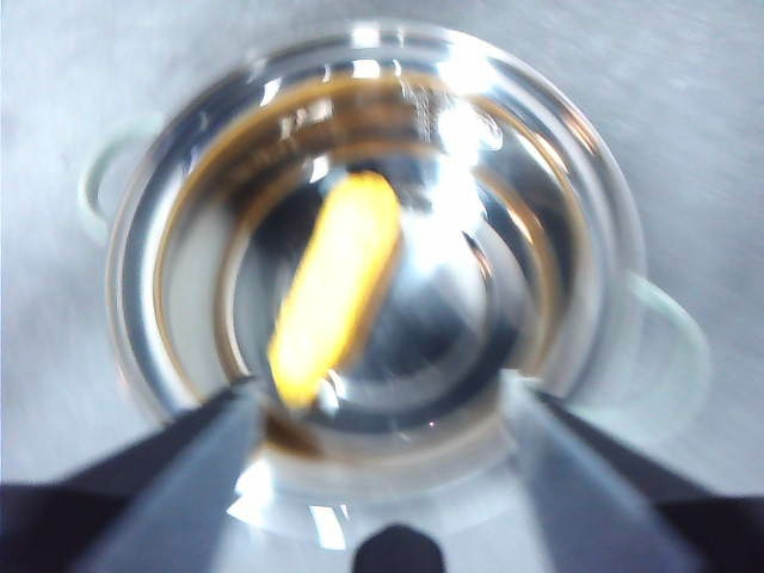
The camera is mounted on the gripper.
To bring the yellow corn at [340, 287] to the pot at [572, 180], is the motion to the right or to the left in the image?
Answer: right
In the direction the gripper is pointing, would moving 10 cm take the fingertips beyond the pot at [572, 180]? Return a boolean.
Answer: false
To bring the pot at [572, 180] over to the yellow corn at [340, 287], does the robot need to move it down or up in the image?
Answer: down
